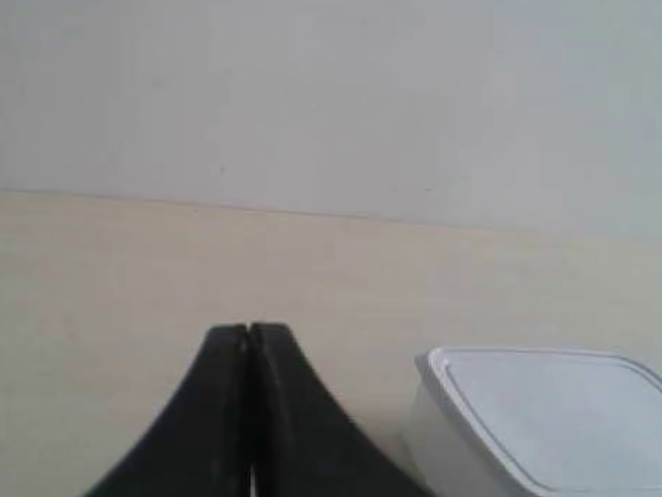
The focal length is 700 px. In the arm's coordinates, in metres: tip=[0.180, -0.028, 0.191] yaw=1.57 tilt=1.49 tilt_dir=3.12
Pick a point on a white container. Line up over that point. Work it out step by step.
White container: pixel (564, 442)
Where the gripper would land: below the image
Gap right in the image ≈ 0.221 m
Gap up in the image ≈ 0.198 m
Image right, in the arm's axes = (cos(yaw), sin(yaw)) = (cos(1.57), sin(1.57)) = (0.001, 1.000)
Image up, in the arm's axes = (-sin(yaw), cos(yaw)) = (-1.000, 0.001)
Move = gap right · image right + gap up · image up = 0.221 · (0.001, 1.000) + 0.198 · (-1.000, 0.001) = (-0.198, 0.221) m
Target = tip + move = (0.180, -0.028) + (-0.198, 0.221) = (-0.018, 0.193) m
Distance to move = √((-0.198)² + 0.221²) = 0.297 m
Lined up before moving (within 0.02 m)? 0.297 ≥ 0.02, so no
